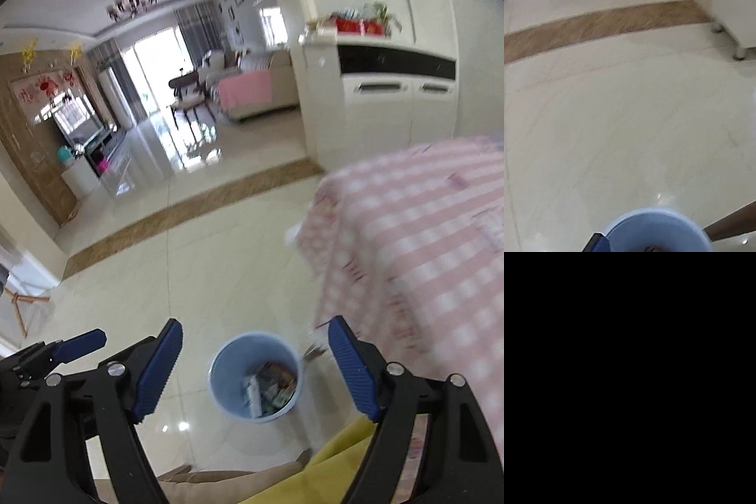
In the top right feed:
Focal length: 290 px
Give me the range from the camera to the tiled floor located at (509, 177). 90.0 centimeters.
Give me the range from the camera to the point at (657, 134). 99.0 centimeters.
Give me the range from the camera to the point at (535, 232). 79.1 centimeters.
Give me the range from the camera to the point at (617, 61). 122.5 centimeters.
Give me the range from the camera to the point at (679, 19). 144.1 centimeters.
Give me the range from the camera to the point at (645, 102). 107.8 centimeters.
